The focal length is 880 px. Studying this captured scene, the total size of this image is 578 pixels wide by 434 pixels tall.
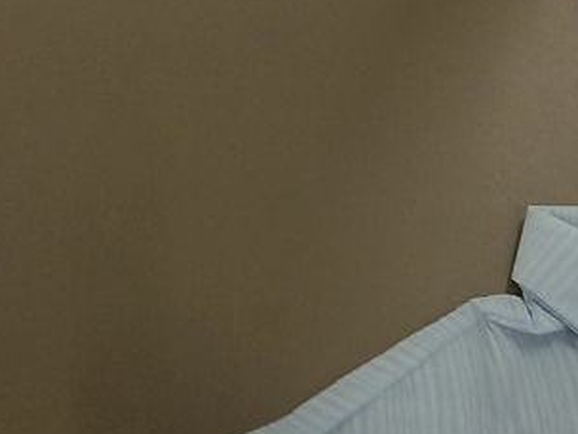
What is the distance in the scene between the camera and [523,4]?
465 millimetres

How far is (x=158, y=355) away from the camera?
1.277 feet

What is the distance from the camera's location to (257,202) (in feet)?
1.376

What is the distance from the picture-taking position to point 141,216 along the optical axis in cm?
41.8

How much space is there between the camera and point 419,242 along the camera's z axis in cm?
40.8

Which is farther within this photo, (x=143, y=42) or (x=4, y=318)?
(x=143, y=42)

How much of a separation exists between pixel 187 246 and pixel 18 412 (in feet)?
0.323

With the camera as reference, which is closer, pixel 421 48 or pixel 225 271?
pixel 225 271

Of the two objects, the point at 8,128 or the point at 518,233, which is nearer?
the point at 518,233

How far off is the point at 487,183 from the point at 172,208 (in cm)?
15.0

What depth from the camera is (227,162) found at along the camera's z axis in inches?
16.89

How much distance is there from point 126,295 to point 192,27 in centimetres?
14.9

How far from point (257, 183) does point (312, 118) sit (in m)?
0.045

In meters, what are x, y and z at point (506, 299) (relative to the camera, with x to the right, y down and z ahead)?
(0.097, 0.037, 0.390)

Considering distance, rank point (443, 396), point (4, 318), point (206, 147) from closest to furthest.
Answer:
1. point (443, 396)
2. point (4, 318)
3. point (206, 147)

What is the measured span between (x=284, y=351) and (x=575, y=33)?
9.02 inches

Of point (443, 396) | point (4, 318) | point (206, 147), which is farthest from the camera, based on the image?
point (206, 147)

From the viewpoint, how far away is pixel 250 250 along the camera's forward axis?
16.11 inches

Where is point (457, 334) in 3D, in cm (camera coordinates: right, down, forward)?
(7.4, 5.1, 38.4)

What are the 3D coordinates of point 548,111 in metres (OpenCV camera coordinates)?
(0.131, -0.053, 0.437)

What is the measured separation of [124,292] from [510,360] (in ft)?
0.565

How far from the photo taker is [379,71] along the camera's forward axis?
44.9cm

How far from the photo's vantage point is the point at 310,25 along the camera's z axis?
1.518 feet
